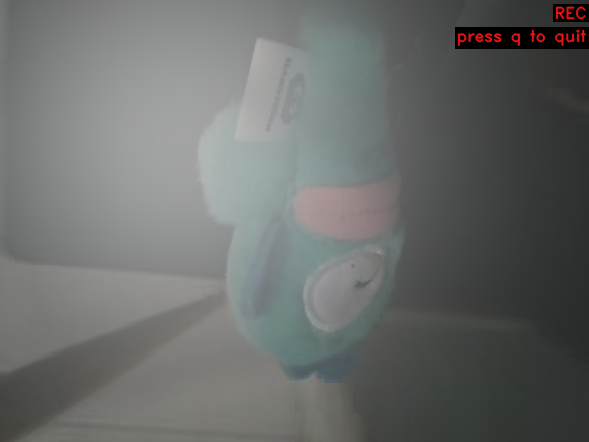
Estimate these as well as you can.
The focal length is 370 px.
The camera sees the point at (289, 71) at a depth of 2.6 inches.
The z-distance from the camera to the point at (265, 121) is 2.7 inches.
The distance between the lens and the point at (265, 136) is 2.8 inches.
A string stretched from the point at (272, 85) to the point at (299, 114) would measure 0.3 inches.
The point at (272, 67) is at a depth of 2.5 inches.
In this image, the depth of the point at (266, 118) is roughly 2.7 inches.
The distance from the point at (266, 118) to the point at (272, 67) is 0.4 inches.
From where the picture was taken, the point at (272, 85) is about 2.6 inches away.
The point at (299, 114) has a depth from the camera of 2.8 inches.
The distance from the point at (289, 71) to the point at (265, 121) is 0.4 inches.
